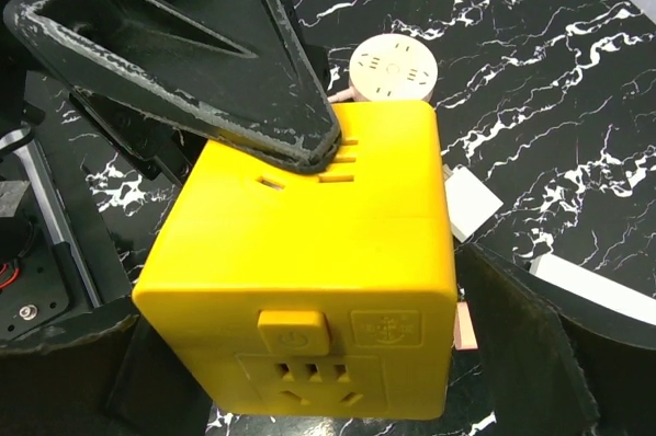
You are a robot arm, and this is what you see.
Measure the gap from the fingertips to the small white block near (473, 204). Answer in cm. No need to be exact.
30
